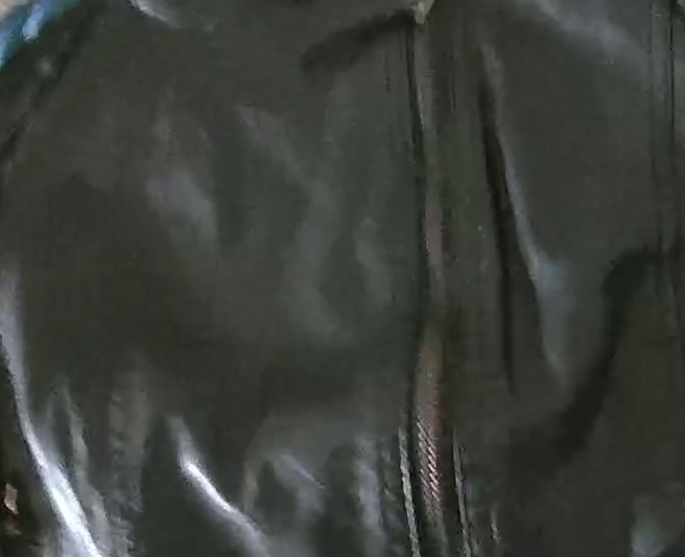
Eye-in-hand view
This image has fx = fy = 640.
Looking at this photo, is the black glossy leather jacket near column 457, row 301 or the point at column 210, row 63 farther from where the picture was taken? the point at column 210, row 63
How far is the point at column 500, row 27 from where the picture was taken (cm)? 27.0 centimetres
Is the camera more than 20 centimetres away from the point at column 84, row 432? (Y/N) Y
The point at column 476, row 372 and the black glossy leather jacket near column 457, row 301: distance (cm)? 2.8 centimetres
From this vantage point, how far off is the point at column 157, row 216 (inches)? 11.2 inches
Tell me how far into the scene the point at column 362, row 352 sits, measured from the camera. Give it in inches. 9.3 inches
